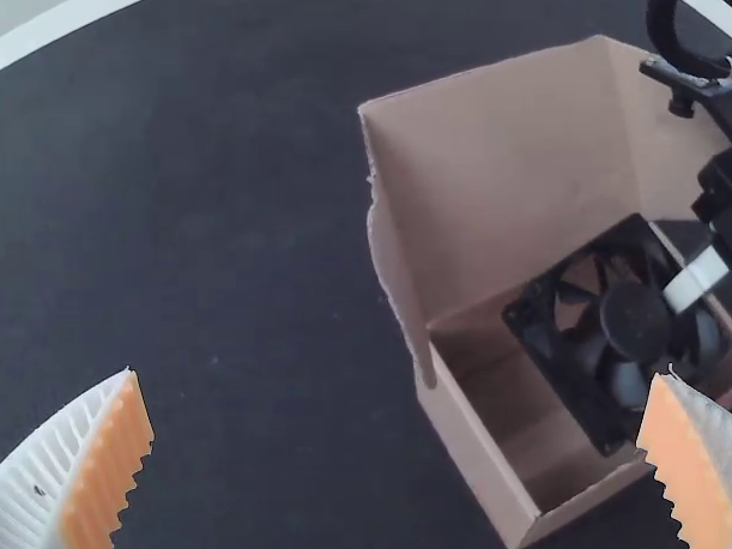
Input: Please tell me the depth of pixel (443, 279) as seen from the camera. (Unit: inches) Format: JSON
Output: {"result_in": 14.2}
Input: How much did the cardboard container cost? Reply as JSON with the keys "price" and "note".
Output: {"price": null, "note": "The photo doesn't show what it cost, so I can't tell."}
Input: Pixel (265, 291) and the box near (490, 462): which one is nearer to the camera? Format: JSON
Output: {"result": "box near (490, 462)"}
Input: How far does pixel (37, 52) lie from the point of view of this shot (inches)? Format: JSON
Output: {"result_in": 30.6}
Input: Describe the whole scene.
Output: An open brown cardboard box sits on a dark surface, with a black fan at its opening. Two gripper fingers with ridged orange pads reach in from the lower left and lower right. Part of some black equipment with a white piece is visible at the right edge.
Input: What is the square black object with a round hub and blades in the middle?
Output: A cooling fan
